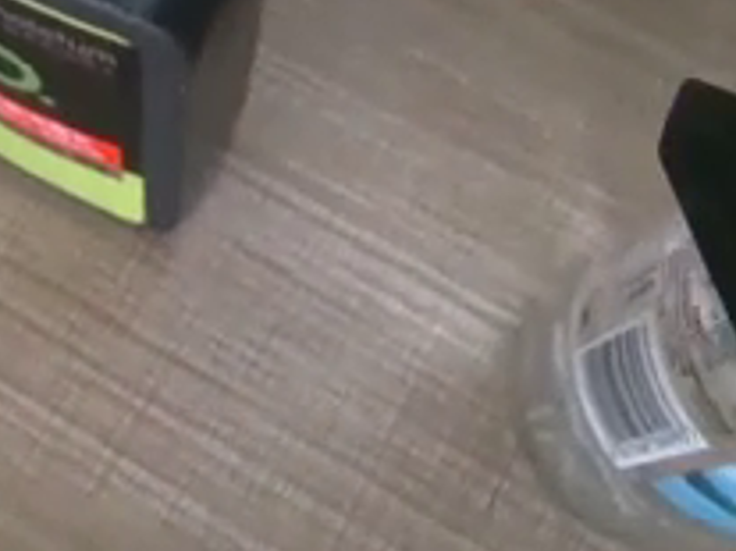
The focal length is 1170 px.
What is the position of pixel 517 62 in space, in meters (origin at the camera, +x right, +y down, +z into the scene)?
(0.033, -0.050, 0.275)

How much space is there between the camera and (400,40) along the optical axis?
27.1 centimetres

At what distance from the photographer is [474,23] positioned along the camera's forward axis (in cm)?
27.5

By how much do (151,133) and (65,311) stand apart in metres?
0.066

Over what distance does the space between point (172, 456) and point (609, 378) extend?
89 mm

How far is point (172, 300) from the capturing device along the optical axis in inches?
9.68

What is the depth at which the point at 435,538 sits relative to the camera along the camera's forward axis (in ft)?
0.808

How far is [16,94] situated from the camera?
193 mm

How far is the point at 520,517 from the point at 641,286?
7.8cm

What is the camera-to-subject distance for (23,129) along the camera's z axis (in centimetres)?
21.0

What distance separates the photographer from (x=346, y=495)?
0.802 ft

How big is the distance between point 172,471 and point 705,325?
0.114 metres

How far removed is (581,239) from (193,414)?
94mm

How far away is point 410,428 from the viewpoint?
25.1 cm

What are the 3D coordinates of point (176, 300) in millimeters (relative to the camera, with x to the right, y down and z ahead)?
(-41, 5, 246)

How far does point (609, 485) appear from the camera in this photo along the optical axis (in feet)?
0.719

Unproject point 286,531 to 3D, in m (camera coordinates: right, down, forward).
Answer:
(-0.017, 0.051, 0.240)
